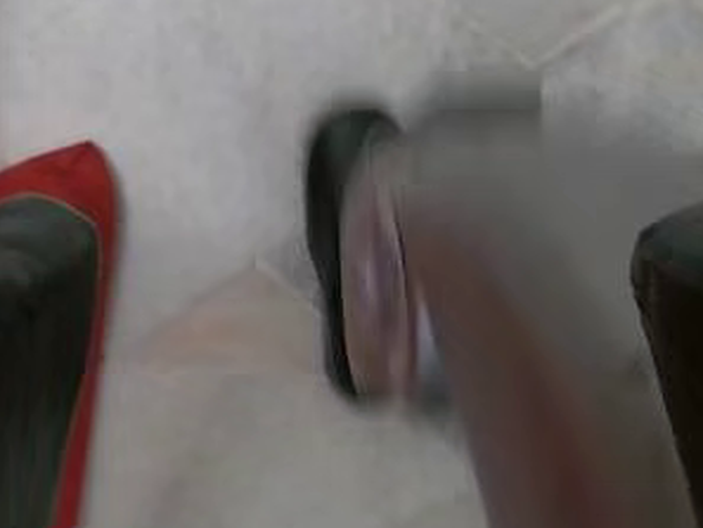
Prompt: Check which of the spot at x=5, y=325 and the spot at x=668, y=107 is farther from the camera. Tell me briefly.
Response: The spot at x=668, y=107 lies farther out.

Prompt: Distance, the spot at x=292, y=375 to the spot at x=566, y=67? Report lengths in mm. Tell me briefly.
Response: Best guess: 269 mm.

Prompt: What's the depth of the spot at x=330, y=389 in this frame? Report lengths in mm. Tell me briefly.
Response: About 648 mm.

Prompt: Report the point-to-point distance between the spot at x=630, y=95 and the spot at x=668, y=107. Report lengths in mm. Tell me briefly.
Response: Roughly 26 mm in a straight line.

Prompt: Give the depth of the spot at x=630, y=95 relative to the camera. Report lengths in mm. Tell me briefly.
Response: It's roughly 623 mm from the lens.

